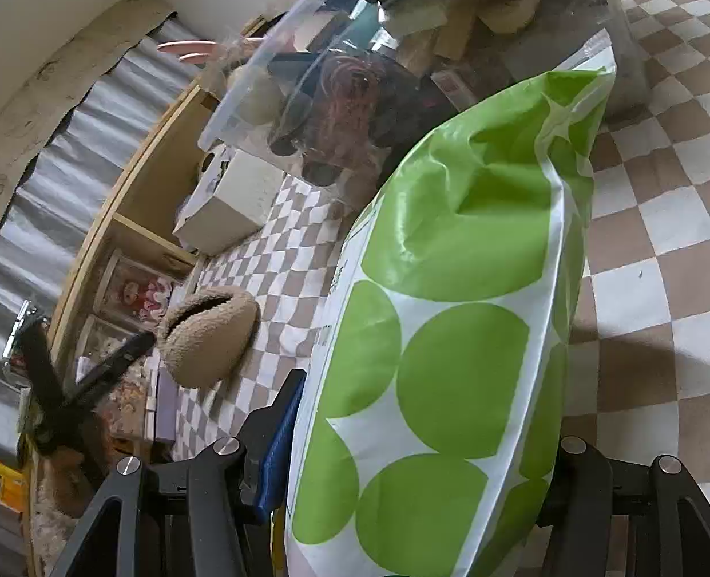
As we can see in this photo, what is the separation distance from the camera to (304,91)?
0.833ft

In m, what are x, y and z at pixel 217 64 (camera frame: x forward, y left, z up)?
(0.295, 0.151, 0.229)

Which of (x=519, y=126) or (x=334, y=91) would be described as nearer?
(x=519, y=126)

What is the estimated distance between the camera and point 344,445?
2.53 inches

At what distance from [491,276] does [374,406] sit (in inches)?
1.34

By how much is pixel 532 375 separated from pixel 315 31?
240 millimetres

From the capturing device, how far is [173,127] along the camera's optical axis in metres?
0.832

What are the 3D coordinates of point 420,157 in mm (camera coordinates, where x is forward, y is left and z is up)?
(82, -15, 32)

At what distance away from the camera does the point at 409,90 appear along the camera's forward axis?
0.236 metres

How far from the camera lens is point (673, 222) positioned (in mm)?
130

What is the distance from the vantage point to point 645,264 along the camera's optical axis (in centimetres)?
13.9

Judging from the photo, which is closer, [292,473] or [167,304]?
[292,473]

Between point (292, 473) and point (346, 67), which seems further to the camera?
point (346, 67)

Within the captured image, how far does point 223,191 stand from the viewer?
1.929 feet

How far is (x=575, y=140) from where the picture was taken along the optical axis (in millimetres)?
77

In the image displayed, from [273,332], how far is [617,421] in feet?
1.197

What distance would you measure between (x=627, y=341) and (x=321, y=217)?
0.402 m

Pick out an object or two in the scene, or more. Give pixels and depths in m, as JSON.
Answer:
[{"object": "green-dotted white bag", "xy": [453, 351], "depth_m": 0.063}]
